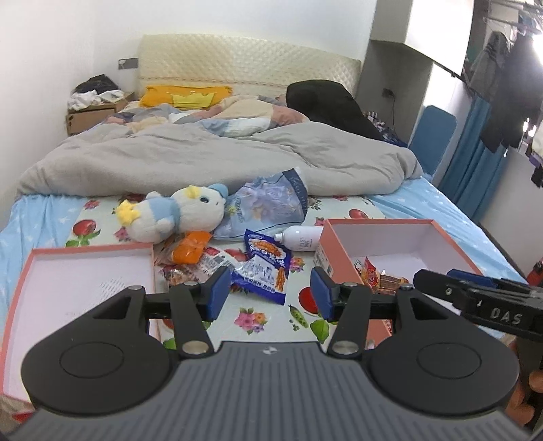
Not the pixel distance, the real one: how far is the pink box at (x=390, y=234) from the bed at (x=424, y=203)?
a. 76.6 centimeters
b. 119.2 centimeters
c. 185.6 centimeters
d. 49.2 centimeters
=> d.
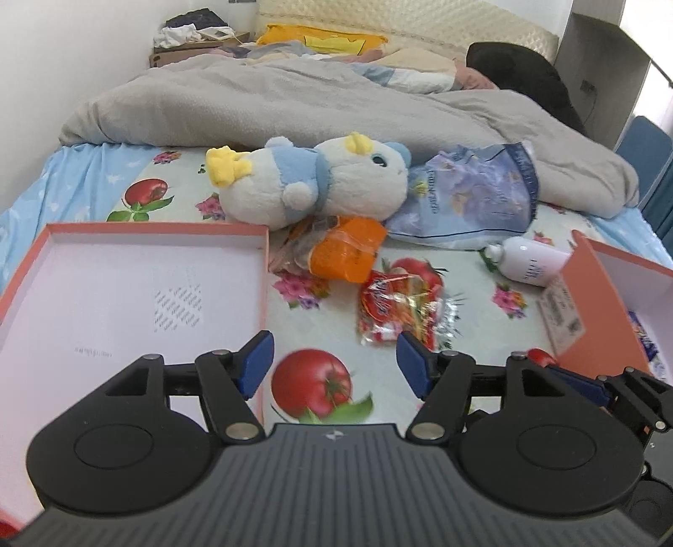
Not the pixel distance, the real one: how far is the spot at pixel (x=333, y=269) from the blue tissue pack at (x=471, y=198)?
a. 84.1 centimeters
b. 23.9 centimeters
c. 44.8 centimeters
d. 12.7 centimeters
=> b.
